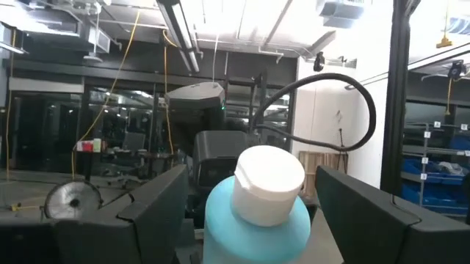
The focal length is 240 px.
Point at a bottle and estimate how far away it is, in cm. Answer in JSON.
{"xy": [257, 198], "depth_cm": 8.9}
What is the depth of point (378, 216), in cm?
6.8
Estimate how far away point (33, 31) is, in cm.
397.8
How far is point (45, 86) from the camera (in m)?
4.379
